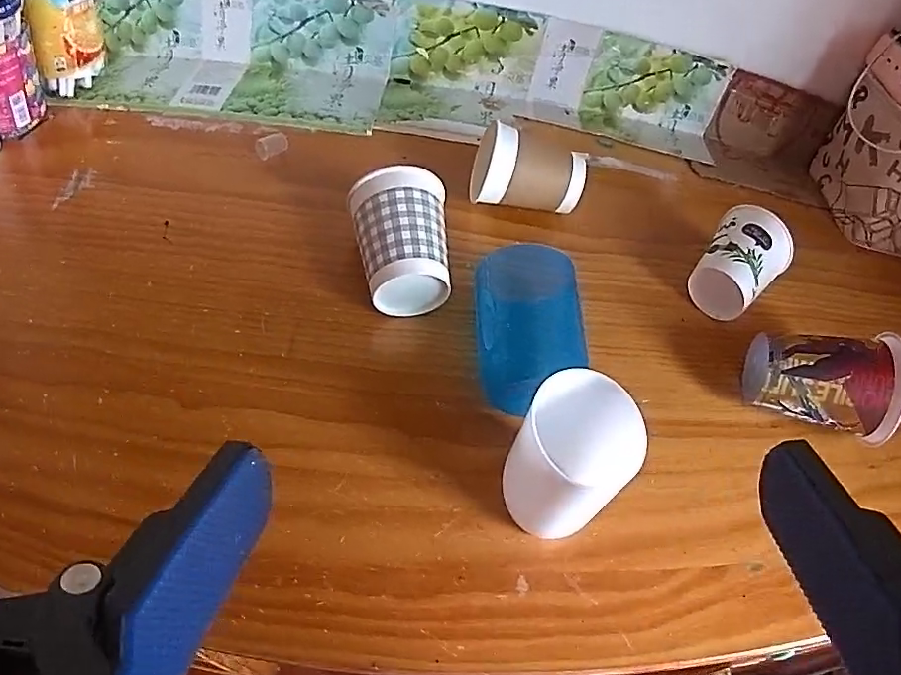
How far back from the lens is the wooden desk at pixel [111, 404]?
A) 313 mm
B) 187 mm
A
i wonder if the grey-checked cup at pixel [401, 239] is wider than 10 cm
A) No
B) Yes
A
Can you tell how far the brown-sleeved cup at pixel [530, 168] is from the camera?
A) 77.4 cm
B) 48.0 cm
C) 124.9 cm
B
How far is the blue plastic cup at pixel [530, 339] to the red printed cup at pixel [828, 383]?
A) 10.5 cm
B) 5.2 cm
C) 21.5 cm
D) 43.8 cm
C
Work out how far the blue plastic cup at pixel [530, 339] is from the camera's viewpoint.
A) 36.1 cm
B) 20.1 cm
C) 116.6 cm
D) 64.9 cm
A
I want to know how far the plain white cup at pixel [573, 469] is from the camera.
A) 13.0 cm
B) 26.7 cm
B
